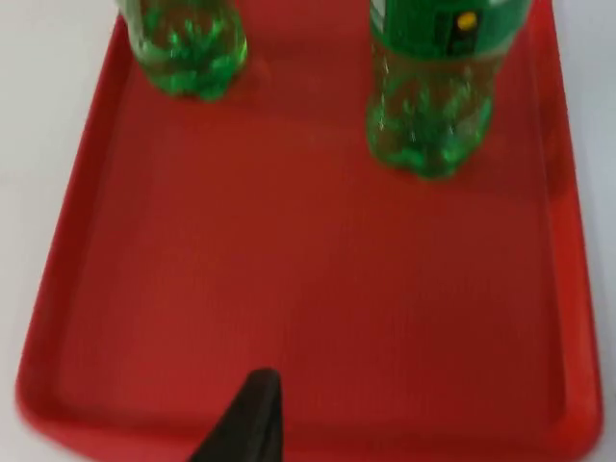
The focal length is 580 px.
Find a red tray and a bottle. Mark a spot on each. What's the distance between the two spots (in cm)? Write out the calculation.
Red tray: at (236, 238), depth ≈ 30.6 cm
Bottle: at (189, 47), depth ≈ 31.8 cm
Offset in the image plane ≈ 10.6 cm
Depth offset = 31.8 - 30.6 = 1.2 cm
Straight-line distance = sqrt(offset in the image plane^2 + depth offset^2) = sqrt(10.6^2 + 1.2^2) = 10.7 cm
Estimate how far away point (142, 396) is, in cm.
27.4
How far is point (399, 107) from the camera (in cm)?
27.1
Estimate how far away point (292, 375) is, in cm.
27.3
